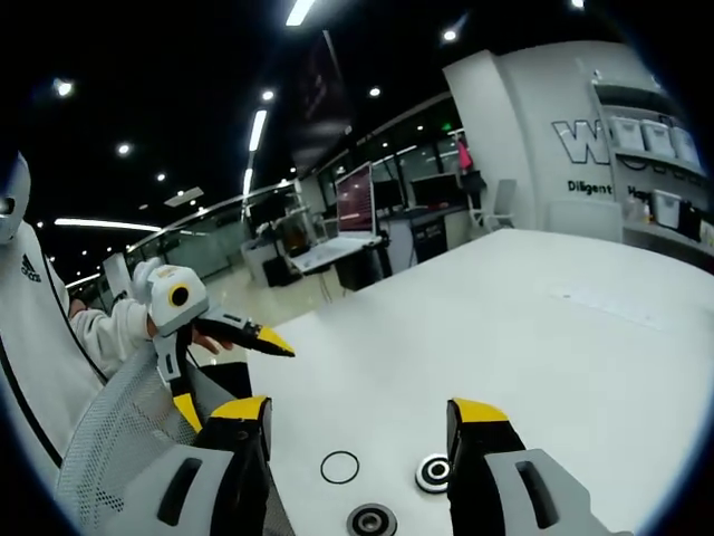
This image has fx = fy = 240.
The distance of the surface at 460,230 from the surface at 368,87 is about 2.29 metres.
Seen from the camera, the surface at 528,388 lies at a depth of 0.22 metres.
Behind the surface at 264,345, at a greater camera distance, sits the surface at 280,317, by 2.23 metres.
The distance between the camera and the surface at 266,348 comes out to 0.25 metres.
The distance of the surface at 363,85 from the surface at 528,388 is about 3.47 metres.
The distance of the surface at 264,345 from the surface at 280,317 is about 2.38 metres.
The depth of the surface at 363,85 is 2.30 metres.
